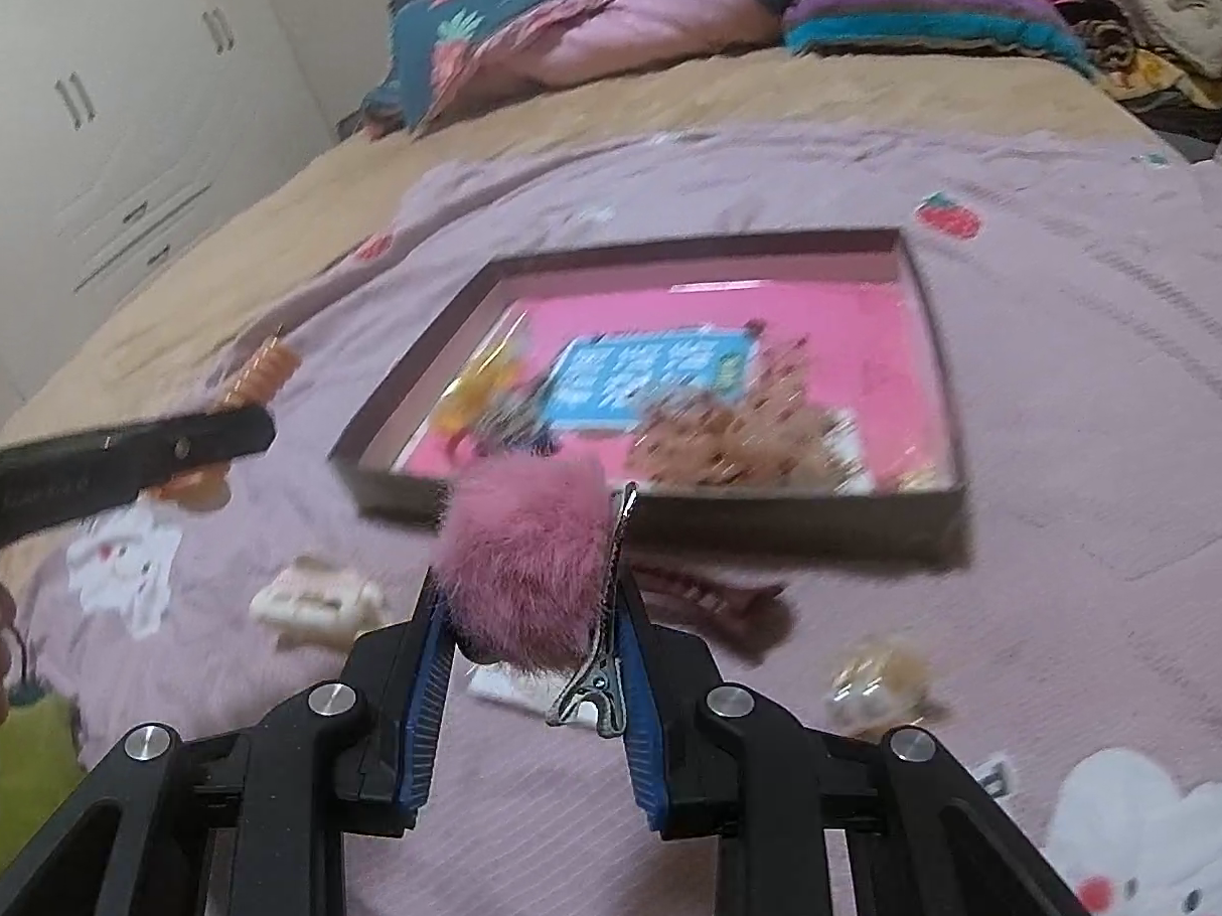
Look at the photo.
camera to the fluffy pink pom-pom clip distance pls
101 mm.
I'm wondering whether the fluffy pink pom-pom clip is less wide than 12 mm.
No.
